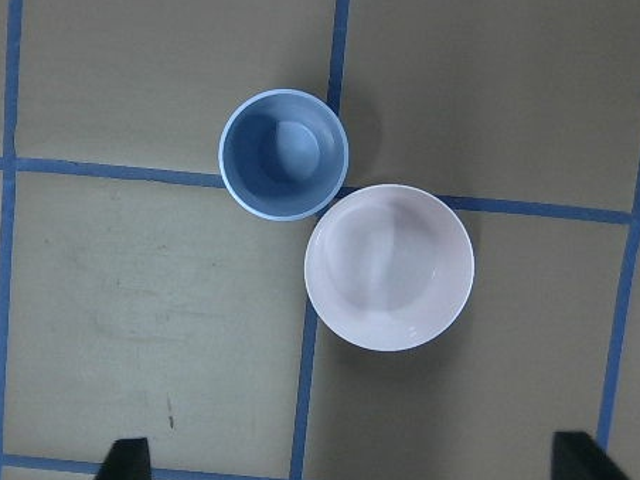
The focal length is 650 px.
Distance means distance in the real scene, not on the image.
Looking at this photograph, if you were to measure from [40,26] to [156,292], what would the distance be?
220 millimetres

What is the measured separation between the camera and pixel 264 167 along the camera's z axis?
1.637 feet

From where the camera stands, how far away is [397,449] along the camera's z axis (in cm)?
53.6

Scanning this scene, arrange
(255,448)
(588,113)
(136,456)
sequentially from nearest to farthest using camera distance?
(136,456) < (588,113) < (255,448)

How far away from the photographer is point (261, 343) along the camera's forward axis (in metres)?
0.520

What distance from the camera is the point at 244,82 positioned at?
0.489m

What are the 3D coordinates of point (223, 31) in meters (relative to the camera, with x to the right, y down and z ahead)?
(-0.073, -0.156, 0.483)

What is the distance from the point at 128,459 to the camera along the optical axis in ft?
0.441

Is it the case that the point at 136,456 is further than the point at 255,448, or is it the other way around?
the point at 255,448

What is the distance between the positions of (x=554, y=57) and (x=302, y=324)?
0.279 metres

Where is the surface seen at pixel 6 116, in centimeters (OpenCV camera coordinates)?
(-23.9, -9.4, 48.7)

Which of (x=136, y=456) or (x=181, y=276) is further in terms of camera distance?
(x=181, y=276)

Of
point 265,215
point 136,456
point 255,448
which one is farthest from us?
point 255,448

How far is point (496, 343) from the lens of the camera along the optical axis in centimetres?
52.4

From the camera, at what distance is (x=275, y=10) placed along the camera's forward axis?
48.1cm

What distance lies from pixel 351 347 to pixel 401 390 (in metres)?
0.053

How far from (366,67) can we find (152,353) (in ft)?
0.911

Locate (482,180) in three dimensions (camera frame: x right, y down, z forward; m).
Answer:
(0.124, -0.046, 0.504)

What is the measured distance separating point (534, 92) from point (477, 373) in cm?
22.2

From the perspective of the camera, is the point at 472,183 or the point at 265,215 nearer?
the point at 265,215

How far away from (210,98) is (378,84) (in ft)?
0.420

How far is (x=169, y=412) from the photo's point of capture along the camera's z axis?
1.727ft

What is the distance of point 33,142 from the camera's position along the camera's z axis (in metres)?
0.491
